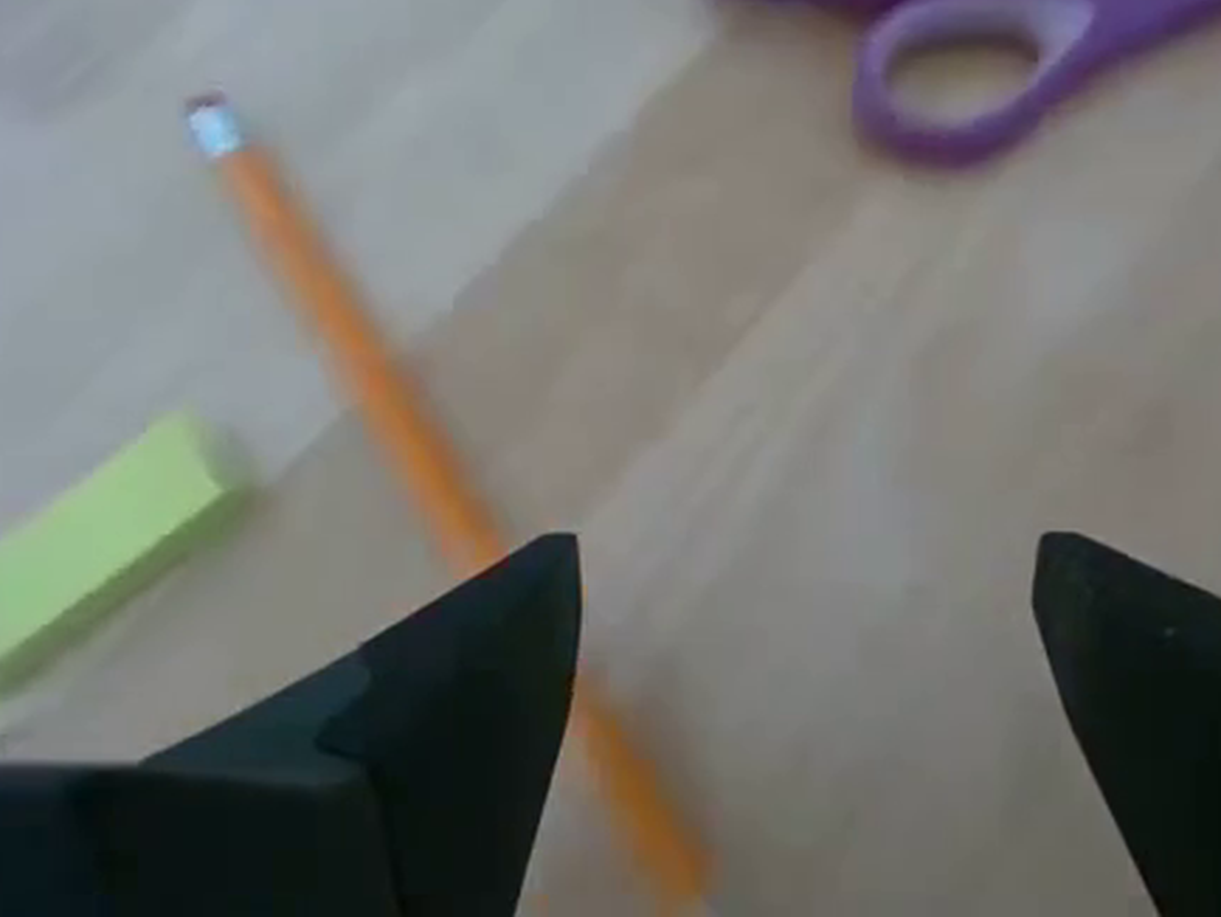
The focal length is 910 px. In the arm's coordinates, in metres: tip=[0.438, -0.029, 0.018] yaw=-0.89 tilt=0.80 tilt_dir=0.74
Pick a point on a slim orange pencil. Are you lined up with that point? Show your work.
Slim orange pencil: at (409, 443)
Spot straight below the gripper: (811, 626)
Gap right in the image ~ -0.065 m
Gap up in the image ~ 0.031 m
Image right, in the arm's axes = (cos(yaw), sin(yaw)) = (cos(-0.89), sin(-0.89)) = (0.629, -0.777)
Image up, in the arm's axes = (-sin(yaw), cos(yaw)) = (0.777, 0.629)
Move = gap right * image right + gap up * image up = -0.065 * (0.629, -0.777) + 0.031 * (0.777, 0.629) = (-0.017, 0.070) m
New position = tip + move = (0.438, -0.029) + (-0.017, 0.070) = (0.421, 0.041) m
Length of the move = sqrt((-0.017)**2 + 0.070**2) = 0.072 m
Lined up (within 0.02 m)? 0.072 >= 0.02, so no
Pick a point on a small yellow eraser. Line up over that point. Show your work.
Small yellow eraser: at (99, 535)
Spot straight below the gripper: (811, 626)
Gap right in the image ~ -0.114 m
Gap up in the image ~ 0.015 m
Image right, in the arm's axes = (cos(yaw), sin(yaw)) = (cos(-0.89), sin(-0.89)) = (0.629, -0.777)
Image up, in the arm's axes = (-sin(yaw), cos(yaw)) = (0.777, 0.629)
Move = gap right * image right + gap up * image up = -0.114 * (0.629, -0.777) + 0.015 * (0.777, 0.629) = (-0.060, 0.098) m
New position = tip + move = (0.438, -0.029) + (-0.060, 0.098) = (0.378, 0.069) m
Length of the move = sqrt((-0.060)**2 + 0.098**2) = 0.115 m
Lined up before the move (within 0.02 m)? 0.115 >= 0.02, so no
